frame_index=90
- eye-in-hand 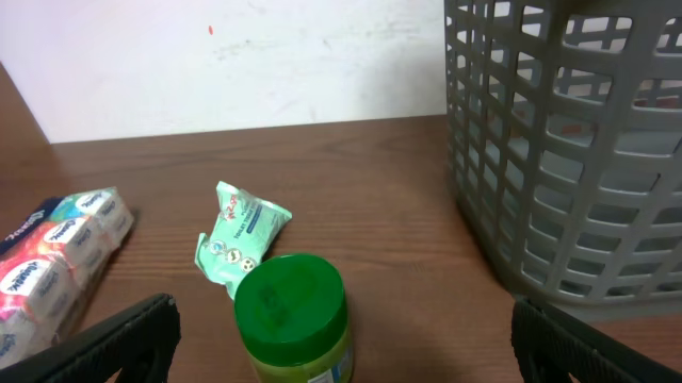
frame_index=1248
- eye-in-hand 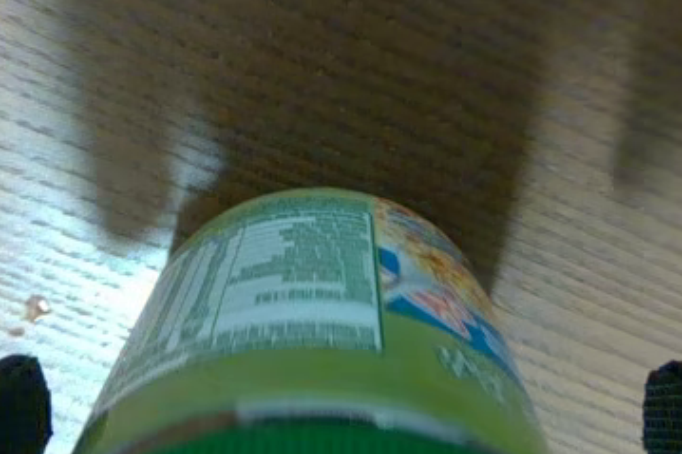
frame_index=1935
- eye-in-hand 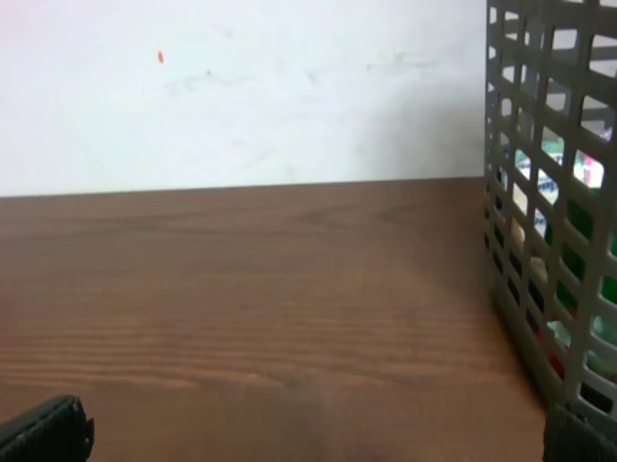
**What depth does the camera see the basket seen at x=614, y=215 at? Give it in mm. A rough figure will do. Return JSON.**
{"value_mm": 184}

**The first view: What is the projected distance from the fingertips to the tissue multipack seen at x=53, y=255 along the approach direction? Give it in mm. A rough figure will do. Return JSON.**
{"value_mm": 168}

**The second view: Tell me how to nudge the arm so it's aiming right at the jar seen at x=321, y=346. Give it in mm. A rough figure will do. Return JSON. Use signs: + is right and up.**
{"right_mm": -1, "up_mm": 25}

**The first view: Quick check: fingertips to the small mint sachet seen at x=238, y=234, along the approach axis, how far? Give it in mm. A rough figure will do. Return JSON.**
{"value_mm": 196}

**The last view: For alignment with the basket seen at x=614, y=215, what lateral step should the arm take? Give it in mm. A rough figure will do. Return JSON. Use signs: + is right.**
{"right_mm": 120}

